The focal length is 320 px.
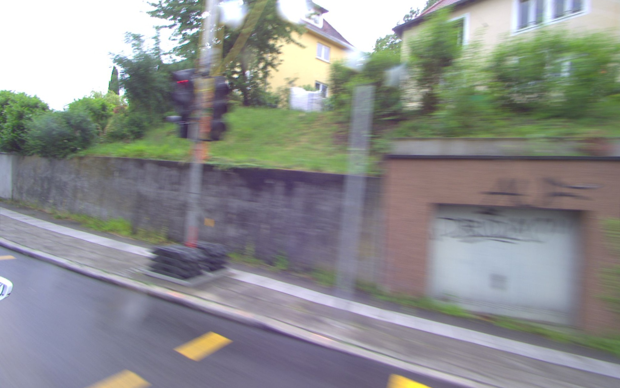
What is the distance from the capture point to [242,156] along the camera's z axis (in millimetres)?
7884

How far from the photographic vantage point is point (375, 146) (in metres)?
7.24

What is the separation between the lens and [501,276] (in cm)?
534

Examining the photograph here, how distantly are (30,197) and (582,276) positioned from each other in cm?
1520

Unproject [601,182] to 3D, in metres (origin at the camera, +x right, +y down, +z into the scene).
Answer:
(4.30, -0.29, 4.73)

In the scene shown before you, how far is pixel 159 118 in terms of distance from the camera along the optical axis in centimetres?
1170

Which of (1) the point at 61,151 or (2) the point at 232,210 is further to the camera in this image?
(1) the point at 61,151

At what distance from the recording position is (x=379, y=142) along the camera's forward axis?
714cm

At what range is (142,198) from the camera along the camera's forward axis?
26.3 feet

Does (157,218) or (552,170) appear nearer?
(552,170)

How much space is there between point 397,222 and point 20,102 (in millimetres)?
14227

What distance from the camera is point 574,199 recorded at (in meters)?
4.82

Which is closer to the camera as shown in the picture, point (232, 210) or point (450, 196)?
point (450, 196)

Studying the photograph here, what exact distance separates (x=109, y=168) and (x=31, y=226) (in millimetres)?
2178

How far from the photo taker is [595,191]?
4.75 meters

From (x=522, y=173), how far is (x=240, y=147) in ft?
21.4

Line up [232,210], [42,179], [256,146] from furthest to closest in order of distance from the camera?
[42,179]
[256,146]
[232,210]

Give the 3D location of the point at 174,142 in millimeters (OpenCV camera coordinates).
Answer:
(-3968, -1674, 9248)

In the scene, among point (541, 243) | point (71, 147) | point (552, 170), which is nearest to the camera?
point (552, 170)

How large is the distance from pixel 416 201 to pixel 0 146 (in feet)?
48.1

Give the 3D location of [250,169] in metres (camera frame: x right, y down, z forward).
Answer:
(-1.29, -0.68, 6.77)

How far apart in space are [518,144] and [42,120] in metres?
13.0

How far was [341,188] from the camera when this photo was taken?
19.9ft
